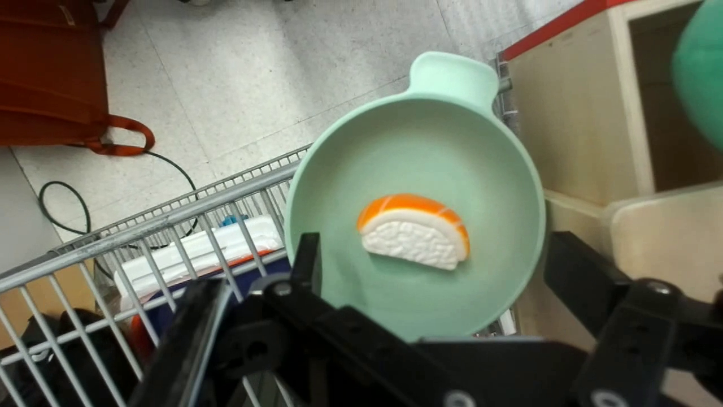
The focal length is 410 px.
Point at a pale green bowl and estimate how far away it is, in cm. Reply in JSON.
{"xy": [418, 141], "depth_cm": 19.9}
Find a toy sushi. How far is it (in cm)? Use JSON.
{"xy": [415, 247], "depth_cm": 21.2}
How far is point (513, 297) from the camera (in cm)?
18.6
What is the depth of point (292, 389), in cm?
11.1
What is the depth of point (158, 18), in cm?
88.7
